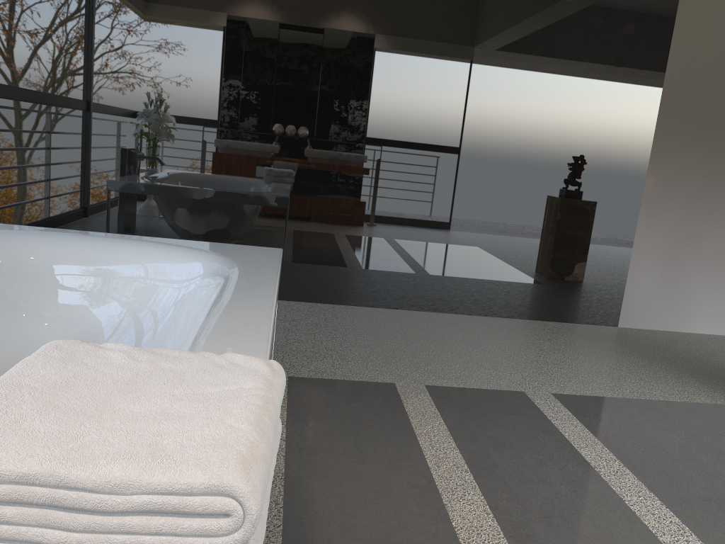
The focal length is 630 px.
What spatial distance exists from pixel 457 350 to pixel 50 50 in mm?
2618

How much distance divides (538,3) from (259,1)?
5.05 feet

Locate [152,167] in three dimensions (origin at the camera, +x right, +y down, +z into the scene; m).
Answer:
(-1.16, -0.54, 3.46)

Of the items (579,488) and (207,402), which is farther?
(579,488)

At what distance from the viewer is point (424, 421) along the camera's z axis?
221 cm

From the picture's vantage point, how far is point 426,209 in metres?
3.66

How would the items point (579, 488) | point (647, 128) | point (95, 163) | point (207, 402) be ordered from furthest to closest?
1. point (647, 128)
2. point (95, 163)
3. point (579, 488)
4. point (207, 402)

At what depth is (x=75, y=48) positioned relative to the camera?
330 centimetres

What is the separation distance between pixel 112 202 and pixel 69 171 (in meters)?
0.28

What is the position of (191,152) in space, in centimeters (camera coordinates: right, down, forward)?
(-94, -62, 346)

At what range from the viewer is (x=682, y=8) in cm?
359

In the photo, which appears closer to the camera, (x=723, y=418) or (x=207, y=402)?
(x=207, y=402)

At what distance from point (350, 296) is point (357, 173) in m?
0.72

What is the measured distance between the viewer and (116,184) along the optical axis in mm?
3455

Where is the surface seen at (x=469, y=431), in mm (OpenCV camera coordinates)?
(368, 572, 2166)

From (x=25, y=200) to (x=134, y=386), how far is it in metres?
3.19

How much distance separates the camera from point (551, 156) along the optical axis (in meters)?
3.68

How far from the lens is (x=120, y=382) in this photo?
69 centimetres

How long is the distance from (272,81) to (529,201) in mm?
1635

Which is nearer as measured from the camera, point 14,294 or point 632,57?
point 14,294

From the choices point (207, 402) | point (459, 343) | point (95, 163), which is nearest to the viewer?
point (207, 402)

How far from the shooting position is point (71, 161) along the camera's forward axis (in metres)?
3.41

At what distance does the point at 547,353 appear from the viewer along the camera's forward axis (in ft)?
10.5
